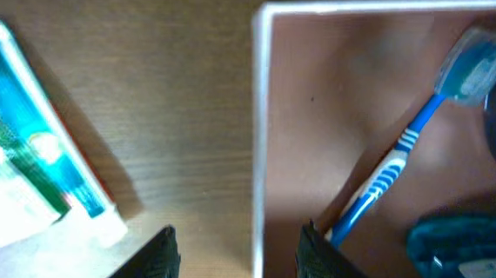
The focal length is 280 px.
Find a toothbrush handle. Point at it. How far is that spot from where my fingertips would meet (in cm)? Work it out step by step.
Where the fingertips would meet: at (236, 240), depth ≈ 9.5 cm
Toothbrush handle: at (385, 175), depth ≈ 18.3 cm
Forward = object depth − fingertip depth = 18.3 − 9.5 = 8.8 cm
Right of the fingertips ≈ 9.6 cm
Down from the fingertips ≈ -1.1 cm
Distance = √(forward² + right² + down²) = √(8.8² + 9.6² + (-1.1)²) = 13.1 cm
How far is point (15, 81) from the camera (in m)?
0.160
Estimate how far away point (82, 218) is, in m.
0.185
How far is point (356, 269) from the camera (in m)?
0.065
